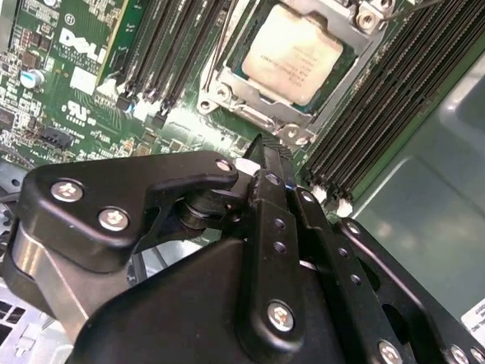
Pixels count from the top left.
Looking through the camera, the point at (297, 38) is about 17 centimeters away.
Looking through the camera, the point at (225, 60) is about 18 centimeters away.
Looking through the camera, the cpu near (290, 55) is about 17 centimeters away.
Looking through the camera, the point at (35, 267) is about 7 centimeters away.
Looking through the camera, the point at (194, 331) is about 6 centimeters away.
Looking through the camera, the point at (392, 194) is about 20 centimeters away.
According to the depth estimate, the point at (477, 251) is 13 centimeters from the camera.
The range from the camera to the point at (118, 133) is 20 centimeters.
